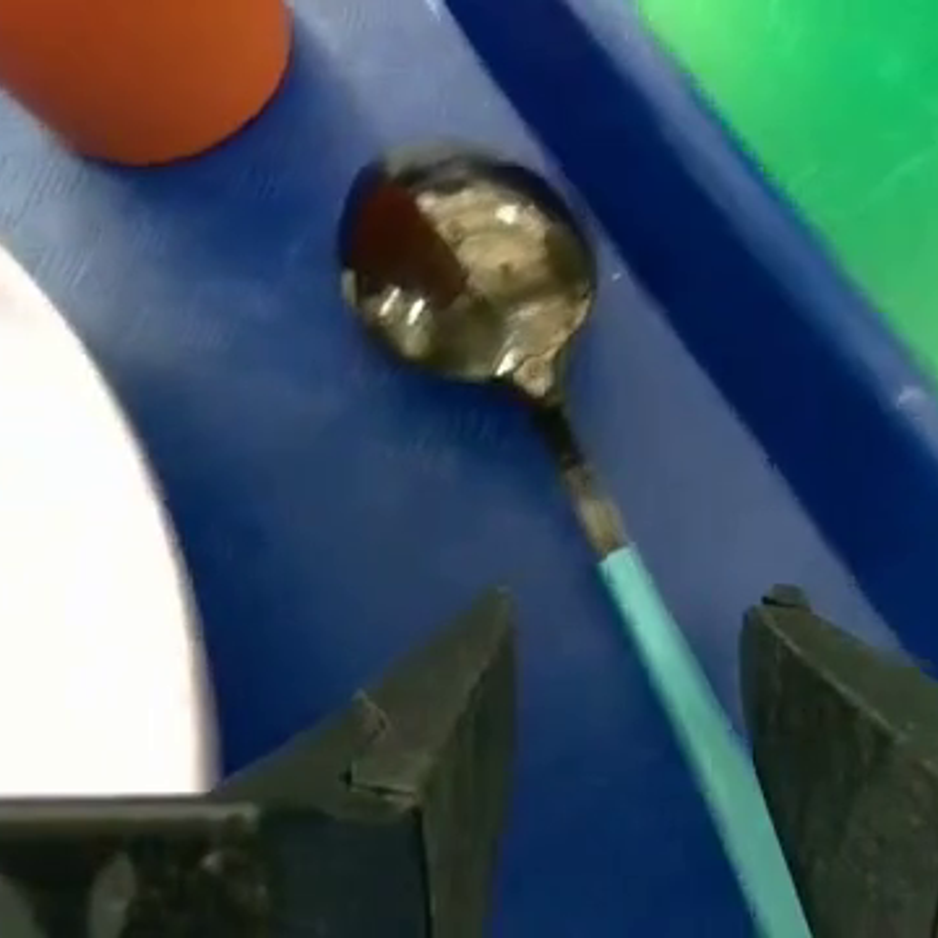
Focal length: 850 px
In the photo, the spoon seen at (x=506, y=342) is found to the left of the gripper.
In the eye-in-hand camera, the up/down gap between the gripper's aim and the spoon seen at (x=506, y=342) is 0.03m up.
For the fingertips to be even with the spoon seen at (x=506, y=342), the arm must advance 0.05m.
